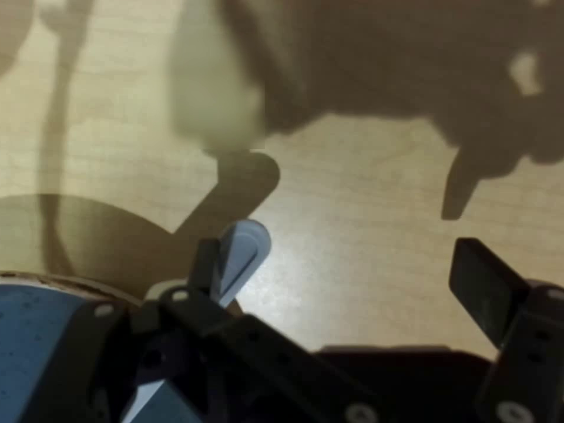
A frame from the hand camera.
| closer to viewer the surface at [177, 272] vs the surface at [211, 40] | surface at [211, 40] |
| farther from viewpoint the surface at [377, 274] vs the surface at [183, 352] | surface at [377, 274] |
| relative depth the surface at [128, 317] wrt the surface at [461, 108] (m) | -0.064 |
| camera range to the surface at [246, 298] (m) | 0.202 |
